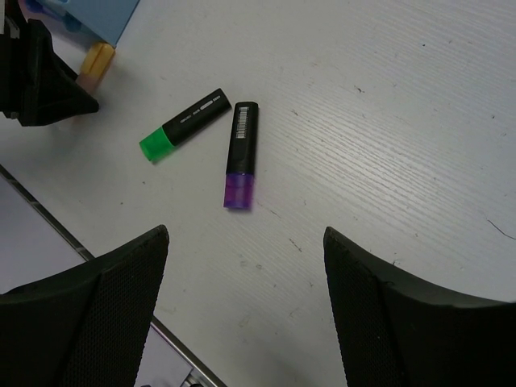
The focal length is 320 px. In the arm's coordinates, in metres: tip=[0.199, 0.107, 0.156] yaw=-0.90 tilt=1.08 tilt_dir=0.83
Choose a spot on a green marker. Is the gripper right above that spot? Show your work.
Green marker: pixel (156, 145)
Going straight down, the gripper lands at: (297, 242)
Gap right in the image ≈ -0.143 m
Gap up in the image ≈ 0.100 m
Image right, in the arm's axes = (cos(yaw), sin(yaw)) = (cos(-0.90), sin(-0.90)) = (0.622, -0.783)
Image up, in the arm's axes = (-sin(yaw), cos(yaw)) = (0.783, 0.622)
Move = gap right × image right + gap up × image up = -0.143 × (0.622, -0.783) + 0.100 × (0.783, 0.622) = (-0.011, 0.174) m
New position = tip + move = (0.199, 0.107) + (-0.011, 0.174) = (0.188, 0.281) m
Length of the move = √((-0.011)² + 0.174²) = 0.174 m
Lined up (within 0.02 m)? 0.174 ≥ 0.02, so no
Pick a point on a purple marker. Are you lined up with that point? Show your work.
Purple marker: pixel (239, 169)
Going straight down, the gripper lands at: (297, 242)
Gap right in the image ≈ -0.051 m
Gap up in the image ≈ 0.067 m
Image right, in the arm's axes = (cos(yaw), sin(yaw)) = (cos(-0.90), sin(-0.90)) = (0.622, -0.783)
Image up, in the arm's axes = (-sin(yaw), cos(yaw)) = (0.783, 0.622)
Move = gap right × image right + gap up × image up = -0.051 × (0.622, -0.783) + 0.067 × (0.783, 0.622) = (0.021, 0.082) m
New position = tip + move = (0.199, 0.107) + (0.021, 0.082) = (0.220, 0.189) m
Length of the move = √(0.021² + 0.082²) = 0.085 m
Lined up (within 0.02 m)? 0.085 ≥ 0.02, so no
